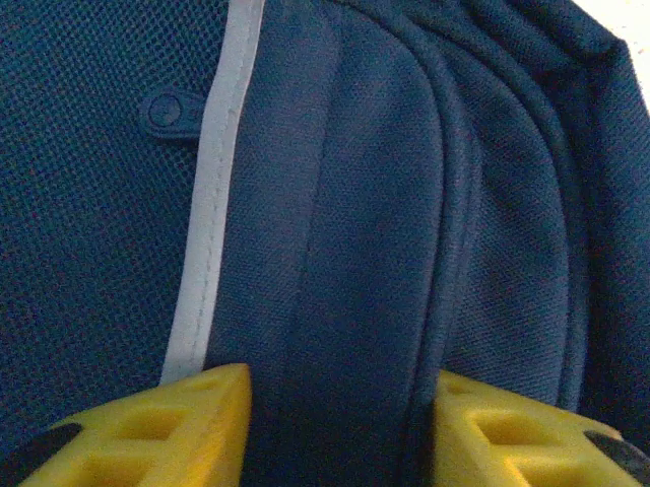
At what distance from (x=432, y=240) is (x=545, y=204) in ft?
0.11

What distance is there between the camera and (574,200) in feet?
0.31

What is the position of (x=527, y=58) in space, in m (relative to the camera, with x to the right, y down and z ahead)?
(0.051, -0.046, 0.098)

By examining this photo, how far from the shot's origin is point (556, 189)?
0.09 metres

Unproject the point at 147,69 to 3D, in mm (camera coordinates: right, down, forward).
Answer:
(-40, -40, 89)

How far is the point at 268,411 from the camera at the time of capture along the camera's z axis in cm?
8.2

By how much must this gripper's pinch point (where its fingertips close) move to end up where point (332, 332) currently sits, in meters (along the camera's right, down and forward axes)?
(0.000, -0.016, -0.010)

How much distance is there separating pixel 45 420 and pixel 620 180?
13.9 cm

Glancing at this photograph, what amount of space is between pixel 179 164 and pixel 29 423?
6.9 cm

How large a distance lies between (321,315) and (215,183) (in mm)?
35

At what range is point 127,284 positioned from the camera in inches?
3.43

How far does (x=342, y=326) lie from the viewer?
0.08m

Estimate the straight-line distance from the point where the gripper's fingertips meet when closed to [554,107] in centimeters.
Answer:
8.8

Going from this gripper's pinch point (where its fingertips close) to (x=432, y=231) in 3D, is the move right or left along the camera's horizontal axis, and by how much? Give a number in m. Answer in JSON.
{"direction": "right", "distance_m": 0.020}

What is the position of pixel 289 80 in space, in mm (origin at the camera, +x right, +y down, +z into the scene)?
(-7, -35, 84)

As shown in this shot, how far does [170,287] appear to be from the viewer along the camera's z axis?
0.09 meters

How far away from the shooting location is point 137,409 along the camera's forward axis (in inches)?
2.70

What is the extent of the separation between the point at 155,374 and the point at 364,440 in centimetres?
4.6

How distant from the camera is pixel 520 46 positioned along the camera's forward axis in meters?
0.10

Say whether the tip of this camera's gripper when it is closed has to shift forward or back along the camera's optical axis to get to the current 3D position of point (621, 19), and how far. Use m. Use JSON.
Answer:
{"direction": "forward", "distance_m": 0.065}

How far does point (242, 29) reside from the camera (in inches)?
3.28
